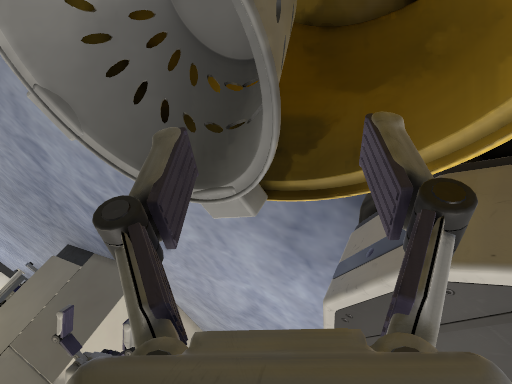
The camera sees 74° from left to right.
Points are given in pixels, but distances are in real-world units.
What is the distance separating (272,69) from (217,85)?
22.5cm

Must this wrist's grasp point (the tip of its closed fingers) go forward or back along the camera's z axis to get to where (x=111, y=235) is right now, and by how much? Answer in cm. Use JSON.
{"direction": "back", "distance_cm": 3.6}

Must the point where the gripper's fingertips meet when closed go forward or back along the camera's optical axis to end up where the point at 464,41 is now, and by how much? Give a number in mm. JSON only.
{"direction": "forward", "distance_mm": 79}

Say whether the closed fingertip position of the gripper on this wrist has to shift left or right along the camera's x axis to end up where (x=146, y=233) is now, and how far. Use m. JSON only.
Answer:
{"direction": "left", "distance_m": 0.040}

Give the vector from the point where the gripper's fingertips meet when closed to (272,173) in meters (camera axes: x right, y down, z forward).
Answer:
(0.005, -0.001, 0.128)

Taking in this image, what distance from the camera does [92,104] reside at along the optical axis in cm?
28.3

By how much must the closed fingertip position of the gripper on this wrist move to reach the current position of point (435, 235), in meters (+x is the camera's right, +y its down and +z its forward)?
(0.037, 0.024, -0.050)

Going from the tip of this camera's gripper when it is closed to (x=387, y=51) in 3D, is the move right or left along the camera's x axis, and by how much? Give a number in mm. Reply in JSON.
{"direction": "right", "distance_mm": 110}

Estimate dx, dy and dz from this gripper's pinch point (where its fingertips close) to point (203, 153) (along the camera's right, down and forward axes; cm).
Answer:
(-5.0, -1.8, 13.9)

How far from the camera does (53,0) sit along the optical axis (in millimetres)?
243

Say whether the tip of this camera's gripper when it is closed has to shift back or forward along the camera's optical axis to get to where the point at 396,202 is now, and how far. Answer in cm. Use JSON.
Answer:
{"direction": "back", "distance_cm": 3.2}

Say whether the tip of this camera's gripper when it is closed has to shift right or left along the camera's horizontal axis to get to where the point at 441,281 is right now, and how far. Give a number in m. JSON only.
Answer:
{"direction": "right", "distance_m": 0.038}

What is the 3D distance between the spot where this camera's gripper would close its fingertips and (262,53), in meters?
0.043

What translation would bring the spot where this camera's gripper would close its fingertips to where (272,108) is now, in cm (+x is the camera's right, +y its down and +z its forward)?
(0.0, -2.5, 2.2)

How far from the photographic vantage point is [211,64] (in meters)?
0.317

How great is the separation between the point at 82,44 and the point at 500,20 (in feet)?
0.941

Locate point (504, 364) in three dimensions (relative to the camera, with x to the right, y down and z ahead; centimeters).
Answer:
(20.7, 14.4, 28.3)

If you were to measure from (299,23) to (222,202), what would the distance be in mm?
293

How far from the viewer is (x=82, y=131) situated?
0.280 metres

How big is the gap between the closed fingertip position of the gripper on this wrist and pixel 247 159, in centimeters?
8.4
